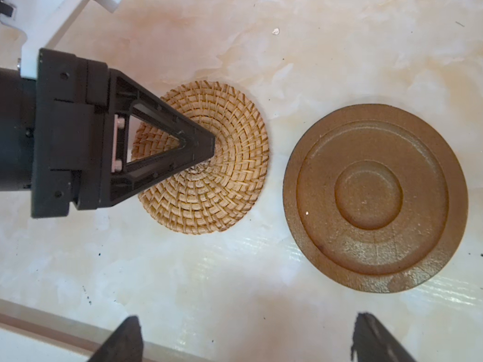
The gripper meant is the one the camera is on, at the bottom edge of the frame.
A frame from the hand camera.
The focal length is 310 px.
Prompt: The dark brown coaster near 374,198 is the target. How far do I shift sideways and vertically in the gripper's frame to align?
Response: 8.1 centimetres right, 2.1 centimetres down

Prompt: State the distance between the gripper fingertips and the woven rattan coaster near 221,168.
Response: 13.6 centimetres

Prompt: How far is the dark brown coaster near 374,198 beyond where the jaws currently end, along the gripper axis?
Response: 10.5 centimetres

